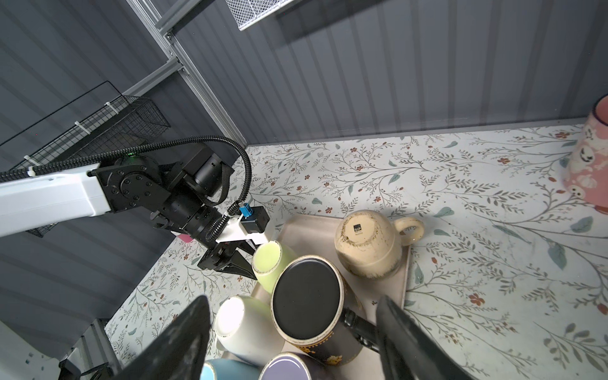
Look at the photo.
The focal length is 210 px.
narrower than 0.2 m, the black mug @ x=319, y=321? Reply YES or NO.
YES
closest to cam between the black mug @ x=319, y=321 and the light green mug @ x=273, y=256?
the black mug
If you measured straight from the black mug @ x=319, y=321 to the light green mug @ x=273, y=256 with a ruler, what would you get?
13 cm
